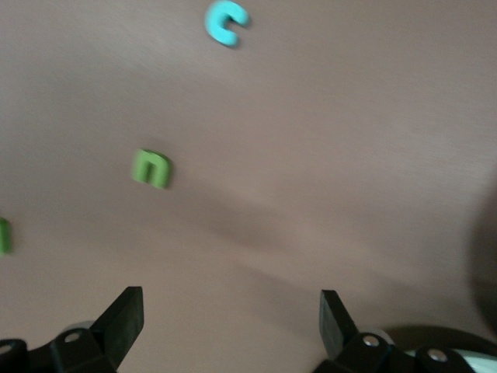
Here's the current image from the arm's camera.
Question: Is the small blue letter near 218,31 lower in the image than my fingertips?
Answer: no

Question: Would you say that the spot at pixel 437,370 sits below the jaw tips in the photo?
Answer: yes

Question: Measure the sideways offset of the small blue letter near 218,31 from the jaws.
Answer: left 1.1 cm

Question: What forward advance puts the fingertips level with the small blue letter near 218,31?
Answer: 4.4 cm

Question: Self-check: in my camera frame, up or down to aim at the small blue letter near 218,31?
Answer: up

